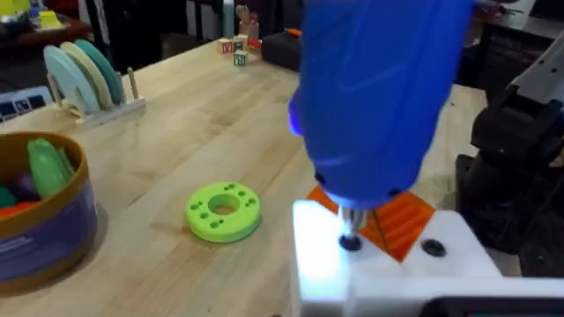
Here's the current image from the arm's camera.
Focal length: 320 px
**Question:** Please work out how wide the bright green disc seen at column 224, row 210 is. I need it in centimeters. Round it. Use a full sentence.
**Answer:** In reality, the bright green disc seen at column 224, row 210 is 8 cm wide.

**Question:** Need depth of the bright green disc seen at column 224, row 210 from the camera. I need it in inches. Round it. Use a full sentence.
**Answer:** The depth of the bright green disc seen at column 224, row 210 is 16 in.

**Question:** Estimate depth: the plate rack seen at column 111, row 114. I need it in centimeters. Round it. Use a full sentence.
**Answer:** From where the picture was taken, the plate rack seen at column 111, row 114 is about 56 cm away.

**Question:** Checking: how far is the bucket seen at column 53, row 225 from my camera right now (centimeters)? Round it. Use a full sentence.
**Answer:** Along the camera's viewing axis, the bucket seen at column 53, row 225 is 27 cm out.

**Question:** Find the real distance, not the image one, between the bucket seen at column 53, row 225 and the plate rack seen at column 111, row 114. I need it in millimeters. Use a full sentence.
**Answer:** The distance from the bucket seen at column 53, row 225 to the plate rack seen at column 111, row 114 is 328 mm.

